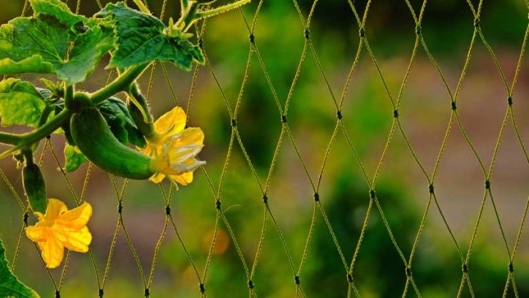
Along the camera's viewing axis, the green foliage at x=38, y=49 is 700 millimetres out.
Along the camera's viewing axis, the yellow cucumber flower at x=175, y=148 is 709 millimetres out.
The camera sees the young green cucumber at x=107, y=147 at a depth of 697 millimetres.
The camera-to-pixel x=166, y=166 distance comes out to 700 millimetres.
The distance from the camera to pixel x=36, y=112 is 756 millimetres.
